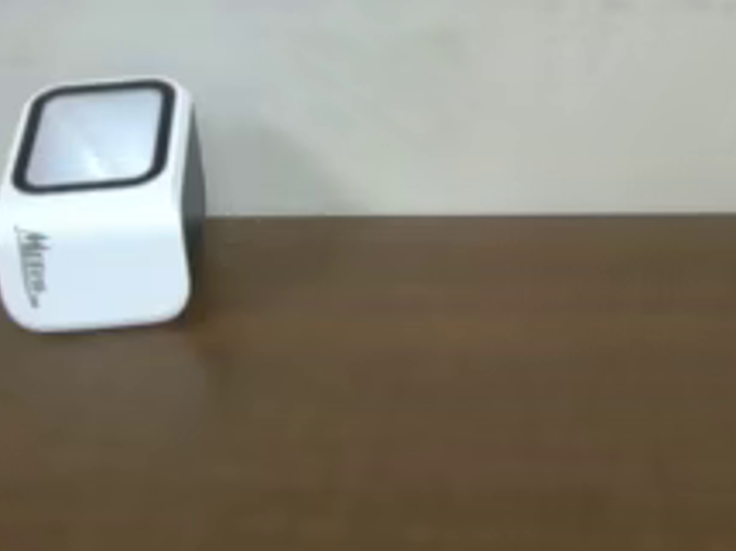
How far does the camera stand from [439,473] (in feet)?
1.370

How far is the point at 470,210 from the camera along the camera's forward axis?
2.084 feet

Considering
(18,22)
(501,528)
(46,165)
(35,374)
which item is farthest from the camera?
(18,22)

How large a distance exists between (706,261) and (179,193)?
26.4 cm

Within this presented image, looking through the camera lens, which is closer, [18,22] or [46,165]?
[46,165]

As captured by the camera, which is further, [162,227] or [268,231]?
[268,231]

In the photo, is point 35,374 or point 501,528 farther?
point 35,374

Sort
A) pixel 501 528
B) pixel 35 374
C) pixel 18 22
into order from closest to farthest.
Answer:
pixel 501 528 → pixel 35 374 → pixel 18 22

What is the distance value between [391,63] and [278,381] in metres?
0.204

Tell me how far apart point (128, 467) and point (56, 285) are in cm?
13.0

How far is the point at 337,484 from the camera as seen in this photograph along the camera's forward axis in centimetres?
41.8

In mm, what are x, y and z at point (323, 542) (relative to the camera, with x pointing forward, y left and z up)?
(387, 15, -93)

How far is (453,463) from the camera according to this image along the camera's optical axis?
42.1 cm

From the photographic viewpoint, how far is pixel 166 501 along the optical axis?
42.1 cm

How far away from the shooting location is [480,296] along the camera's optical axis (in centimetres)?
54.5

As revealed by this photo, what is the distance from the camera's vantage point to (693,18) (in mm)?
562

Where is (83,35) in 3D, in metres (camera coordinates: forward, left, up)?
(0.635, 0.154, 0.131)

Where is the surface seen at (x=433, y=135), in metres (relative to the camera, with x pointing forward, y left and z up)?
(0.619, -0.038, 0.077)

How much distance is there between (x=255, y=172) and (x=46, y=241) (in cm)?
15.4

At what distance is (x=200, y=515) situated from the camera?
1.344 ft

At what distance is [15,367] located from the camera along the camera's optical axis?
52.5cm

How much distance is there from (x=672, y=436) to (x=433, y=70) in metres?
0.263

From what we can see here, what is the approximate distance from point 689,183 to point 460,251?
133 mm
